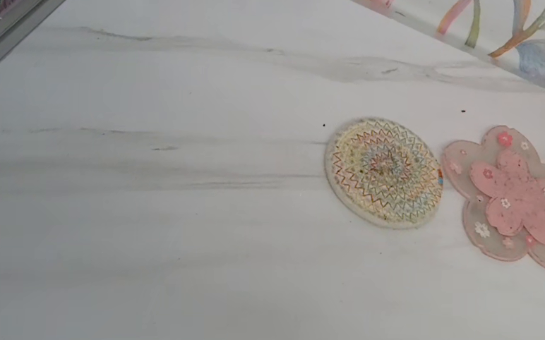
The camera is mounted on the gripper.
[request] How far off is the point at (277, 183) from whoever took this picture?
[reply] Approx. 37.4 centimeters.
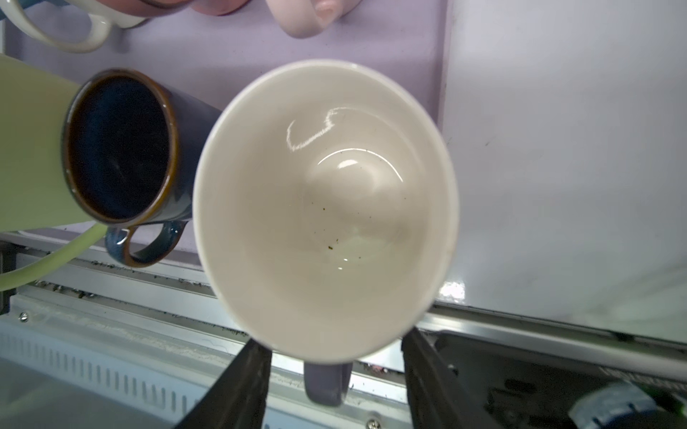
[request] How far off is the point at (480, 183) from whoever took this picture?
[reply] Approx. 14.1 centimeters.
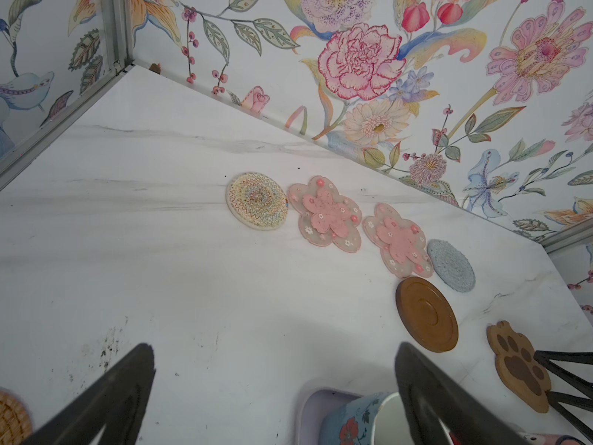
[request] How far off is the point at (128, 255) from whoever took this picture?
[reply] Approx. 27.3 centimeters.
